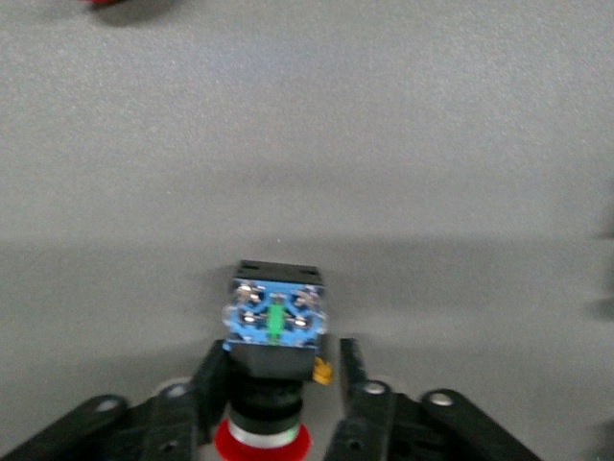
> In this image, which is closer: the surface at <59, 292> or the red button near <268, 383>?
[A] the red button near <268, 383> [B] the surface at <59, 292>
A
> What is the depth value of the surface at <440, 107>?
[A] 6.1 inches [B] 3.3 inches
A
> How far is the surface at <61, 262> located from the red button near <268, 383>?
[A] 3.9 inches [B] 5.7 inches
A
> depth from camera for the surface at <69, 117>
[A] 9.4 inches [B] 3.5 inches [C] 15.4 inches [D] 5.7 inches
D
